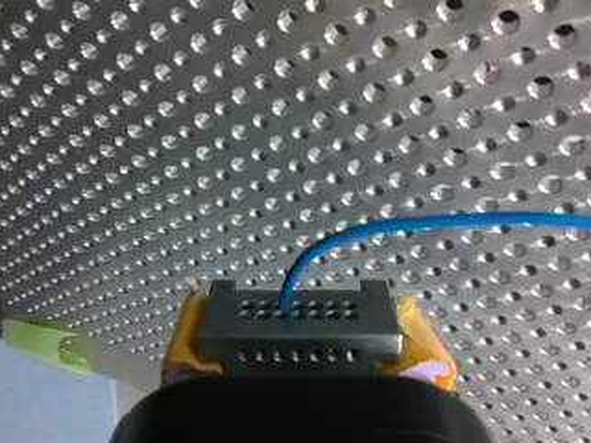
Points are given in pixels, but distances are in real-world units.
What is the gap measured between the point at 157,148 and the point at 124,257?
109 mm

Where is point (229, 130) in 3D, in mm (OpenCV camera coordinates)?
(-32, -45, 275)

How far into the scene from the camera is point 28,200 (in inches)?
14.65

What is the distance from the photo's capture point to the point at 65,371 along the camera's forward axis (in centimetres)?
55.0

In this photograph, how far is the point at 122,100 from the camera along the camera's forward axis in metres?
0.29

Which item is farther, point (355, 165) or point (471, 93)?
point (355, 165)

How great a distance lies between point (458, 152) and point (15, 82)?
237 millimetres

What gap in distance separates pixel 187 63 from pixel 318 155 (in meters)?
0.07

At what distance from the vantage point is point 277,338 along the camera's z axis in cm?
11.1

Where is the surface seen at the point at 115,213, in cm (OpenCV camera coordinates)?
(-11.3, -0.5, 34.9)

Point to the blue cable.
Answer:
(449, 222)

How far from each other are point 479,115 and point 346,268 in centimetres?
11.7

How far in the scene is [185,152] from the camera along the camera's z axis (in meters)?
0.29

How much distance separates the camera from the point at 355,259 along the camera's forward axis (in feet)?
1.00

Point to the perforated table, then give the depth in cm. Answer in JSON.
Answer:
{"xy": [124, 139], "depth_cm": 30.5}

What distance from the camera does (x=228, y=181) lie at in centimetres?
29.8

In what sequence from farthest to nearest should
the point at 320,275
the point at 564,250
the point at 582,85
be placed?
1. the point at 320,275
2. the point at 564,250
3. the point at 582,85

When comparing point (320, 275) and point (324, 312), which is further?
point (320, 275)

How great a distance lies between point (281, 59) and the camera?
241 mm
